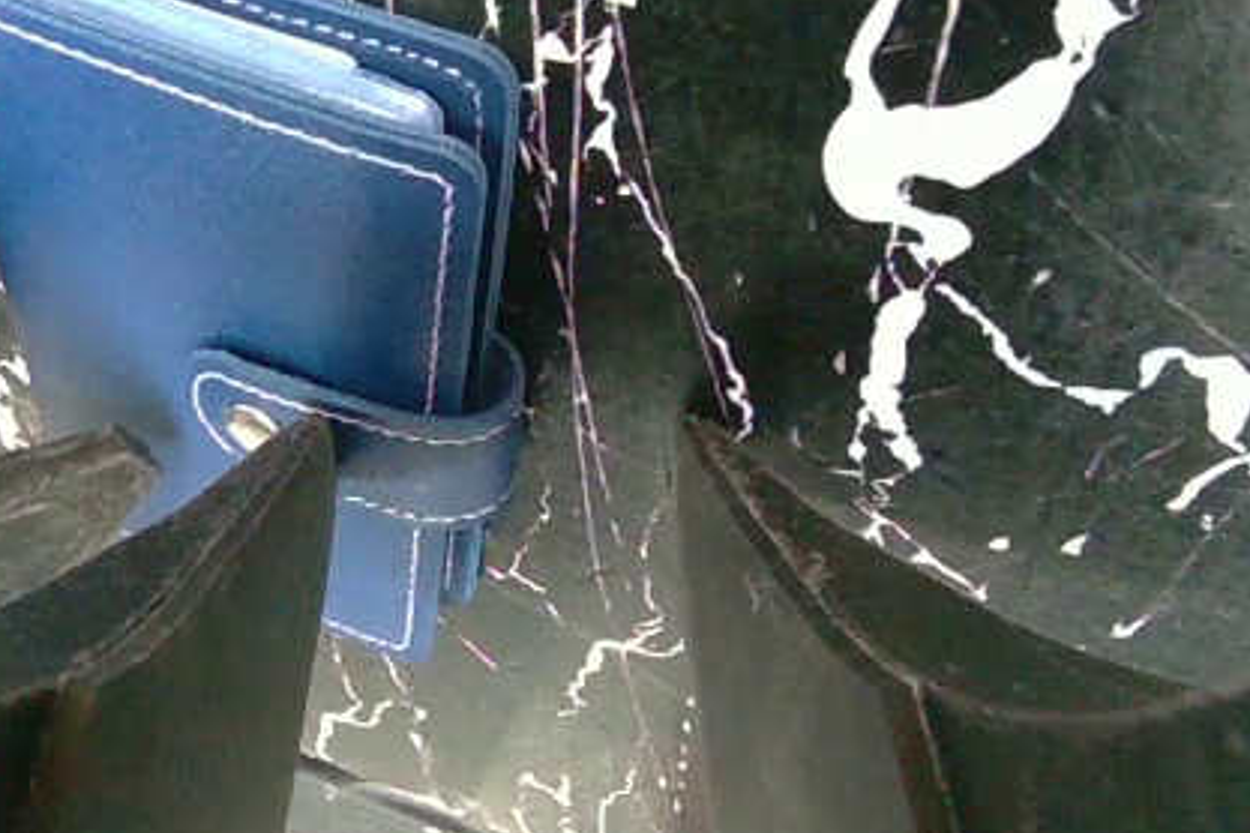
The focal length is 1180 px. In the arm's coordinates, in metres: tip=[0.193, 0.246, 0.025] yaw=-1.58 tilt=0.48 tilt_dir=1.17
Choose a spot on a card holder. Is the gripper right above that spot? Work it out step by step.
Card holder: at (241, 250)
Where the gripper would land: (499, 446)
Offset right in the picture ~ -0.030 m
Offset up in the picture ~ 0.026 m
Picture right, in the arm's axes = (cos(yaw), sin(yaw)) = (cos(-1.58), sin(-1.58)) = (-0.009, -1.000)
Picture up, in the arm's axes = (-sin(yaw), cos(yaw)) = (1.000, -0.009)
Move = offset right * picture right + offset up * picture up = -0.030 * (-0.009, -1.000) + 0.026 * (1.000, -0.009) = (0.026, 0.030) m
New position = tip + move = (0.193, 0.246) + (0.026, 0.030) = (0.219, 0.276) m
Length of the move = sqrt(0.026**2 + 0.030**2) = 0.040 m
Lined up (within 0.02 m)? 0.040 >= 0.02, so no
